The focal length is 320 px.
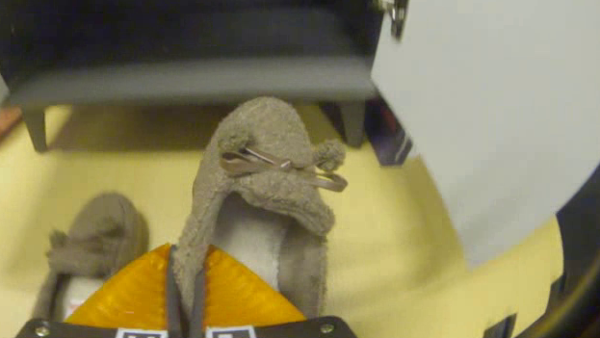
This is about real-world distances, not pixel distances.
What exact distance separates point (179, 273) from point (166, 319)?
3.5 centimetres

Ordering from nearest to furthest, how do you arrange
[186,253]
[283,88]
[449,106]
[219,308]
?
1. [219,308]
2. [186,253]
3. [449,106]
4. [283,88]

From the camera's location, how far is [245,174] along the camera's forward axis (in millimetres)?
138

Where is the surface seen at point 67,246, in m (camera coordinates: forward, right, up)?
(0.207, -0.190, -0.088)

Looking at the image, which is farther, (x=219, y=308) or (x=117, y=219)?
(x=117, y=219)

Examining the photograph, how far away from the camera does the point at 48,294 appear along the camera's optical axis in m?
0.197

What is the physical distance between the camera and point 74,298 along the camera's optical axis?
0.221 meters

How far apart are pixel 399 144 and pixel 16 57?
0.531 metres

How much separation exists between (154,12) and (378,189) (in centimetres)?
49.8

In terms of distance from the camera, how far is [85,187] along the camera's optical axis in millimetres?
318

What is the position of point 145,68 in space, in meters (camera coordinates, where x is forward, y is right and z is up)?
(0.312, -0.177, 0.134)

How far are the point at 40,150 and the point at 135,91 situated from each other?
8.52 inches

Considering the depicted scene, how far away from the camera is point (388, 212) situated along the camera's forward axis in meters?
0.371

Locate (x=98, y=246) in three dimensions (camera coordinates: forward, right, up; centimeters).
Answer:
(21.8, -16.3, -8.3)

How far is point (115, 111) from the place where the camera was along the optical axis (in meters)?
0.415

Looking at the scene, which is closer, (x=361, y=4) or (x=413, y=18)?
(x=413, y=18)

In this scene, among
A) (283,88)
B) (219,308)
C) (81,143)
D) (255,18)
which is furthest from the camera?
(255,18)

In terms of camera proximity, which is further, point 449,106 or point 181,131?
point 181,131

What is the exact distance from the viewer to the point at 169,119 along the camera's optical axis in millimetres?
420

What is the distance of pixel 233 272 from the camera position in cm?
12.7

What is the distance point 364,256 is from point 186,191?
22.3 cm

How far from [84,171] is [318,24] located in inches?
16.84

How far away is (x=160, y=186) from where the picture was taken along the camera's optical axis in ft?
1.127
